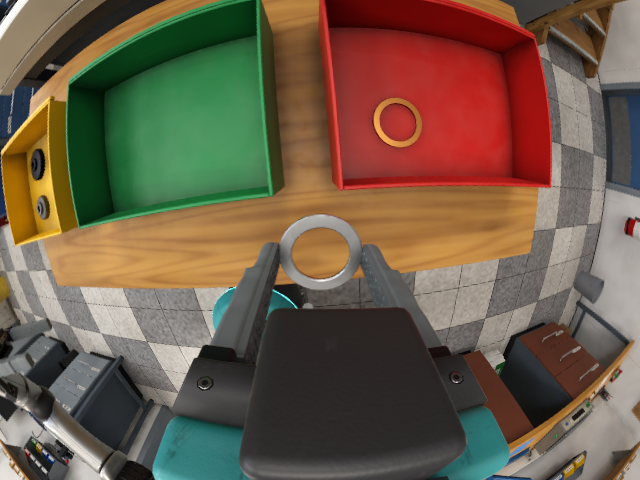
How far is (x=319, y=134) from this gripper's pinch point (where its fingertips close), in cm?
18.3

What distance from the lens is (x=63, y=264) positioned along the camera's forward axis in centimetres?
33.1

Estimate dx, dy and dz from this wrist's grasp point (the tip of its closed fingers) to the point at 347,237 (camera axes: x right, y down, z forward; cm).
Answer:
(1.8, -1.2, -0.9)

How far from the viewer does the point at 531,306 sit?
4.363 feet

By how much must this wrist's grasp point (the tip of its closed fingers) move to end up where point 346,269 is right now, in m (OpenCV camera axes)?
(0.018, 0.011, 0.001)

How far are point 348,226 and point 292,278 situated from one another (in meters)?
0.055

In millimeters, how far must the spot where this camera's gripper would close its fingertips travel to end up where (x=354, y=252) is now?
24

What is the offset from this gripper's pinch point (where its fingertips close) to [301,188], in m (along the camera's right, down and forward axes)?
(-0.024, -0.076, 0.136)

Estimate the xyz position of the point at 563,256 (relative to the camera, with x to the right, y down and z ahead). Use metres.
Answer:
(1.928, 0.131, 1.206)

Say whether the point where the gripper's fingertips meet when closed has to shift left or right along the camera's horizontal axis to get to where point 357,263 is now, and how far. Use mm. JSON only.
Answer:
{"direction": "right", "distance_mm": 26}

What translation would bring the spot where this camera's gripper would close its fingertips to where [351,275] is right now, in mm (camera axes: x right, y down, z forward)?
(22, 16, 3)

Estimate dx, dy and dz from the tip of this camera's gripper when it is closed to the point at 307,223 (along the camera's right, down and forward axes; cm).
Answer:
(-0.9, -2.1, -1.3)

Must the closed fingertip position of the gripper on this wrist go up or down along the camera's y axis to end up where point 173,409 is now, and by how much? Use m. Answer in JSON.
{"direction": "down", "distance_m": 0.031}

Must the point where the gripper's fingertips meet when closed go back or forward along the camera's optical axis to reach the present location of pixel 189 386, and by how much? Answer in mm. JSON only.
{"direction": "back", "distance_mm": 121}

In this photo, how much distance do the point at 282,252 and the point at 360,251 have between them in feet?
0.175

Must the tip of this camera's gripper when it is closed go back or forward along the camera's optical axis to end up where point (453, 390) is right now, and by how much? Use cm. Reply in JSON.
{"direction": "back", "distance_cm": 12.0}

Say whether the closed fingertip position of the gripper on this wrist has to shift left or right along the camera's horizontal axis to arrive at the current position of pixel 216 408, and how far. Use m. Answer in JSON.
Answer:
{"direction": "left", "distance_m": 0.025}

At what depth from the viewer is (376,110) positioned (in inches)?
10.41

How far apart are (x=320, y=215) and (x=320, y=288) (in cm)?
5.5

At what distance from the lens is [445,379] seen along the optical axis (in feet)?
0.170
